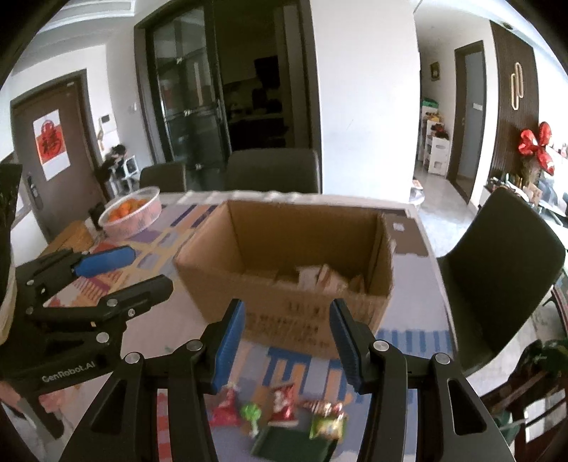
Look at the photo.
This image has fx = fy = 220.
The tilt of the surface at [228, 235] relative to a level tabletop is 89 degrees.
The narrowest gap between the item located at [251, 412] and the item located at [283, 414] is 12 mm.
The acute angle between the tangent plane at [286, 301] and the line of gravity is 2 degrees.
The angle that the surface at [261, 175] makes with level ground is 63 degrees.
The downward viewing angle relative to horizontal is 34 degrees.
